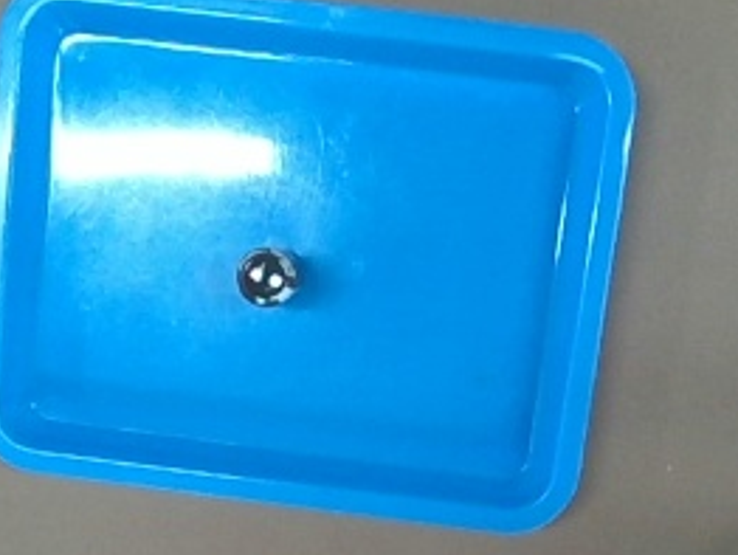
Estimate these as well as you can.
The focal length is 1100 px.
| the point at (1,184) depth | 59.4 centimetres |
| the point at (49,488)–the point at (652,280) distance | 36.3 centimetres |
| the point at (43,240) camera range | 61.6 centimetres |
| depth at the point at (226,502) | 61.9 centimetres |
| depth reading for the point at (688,469) | 61.1 centimetres |
| the point at (652,280) depth (from camera) | 60.9 centimetres |
